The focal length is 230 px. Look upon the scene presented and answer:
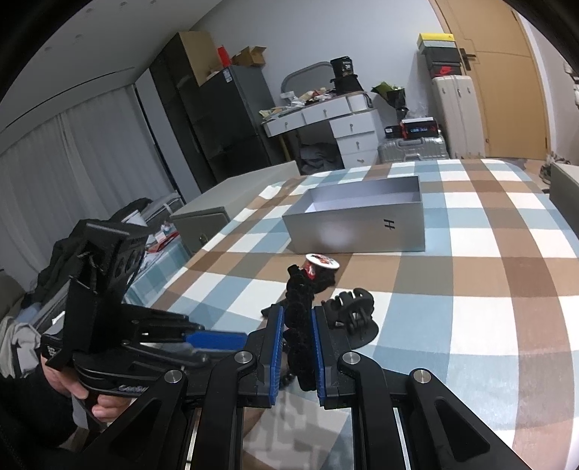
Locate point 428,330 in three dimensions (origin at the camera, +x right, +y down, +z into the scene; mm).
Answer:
(117, 79, 157)

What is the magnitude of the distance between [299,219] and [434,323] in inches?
8.02

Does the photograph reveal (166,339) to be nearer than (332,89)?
Yes

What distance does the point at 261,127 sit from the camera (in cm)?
203.4

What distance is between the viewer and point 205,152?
2.539 metres

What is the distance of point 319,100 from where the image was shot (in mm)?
1673

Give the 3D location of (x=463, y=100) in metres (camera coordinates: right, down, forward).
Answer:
(1.128, -0.933, 1.018)

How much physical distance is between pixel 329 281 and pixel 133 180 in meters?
3.526

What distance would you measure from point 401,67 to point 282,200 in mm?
1905

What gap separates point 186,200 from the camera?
3.214 m

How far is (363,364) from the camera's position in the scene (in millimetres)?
69

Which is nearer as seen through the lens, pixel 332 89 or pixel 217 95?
pixel 332 89

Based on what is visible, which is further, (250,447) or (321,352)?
(250,447)

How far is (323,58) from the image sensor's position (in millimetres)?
1723

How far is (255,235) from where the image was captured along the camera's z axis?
0.460 meters

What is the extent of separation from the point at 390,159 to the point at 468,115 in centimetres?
69.7

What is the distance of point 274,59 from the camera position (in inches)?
75.91
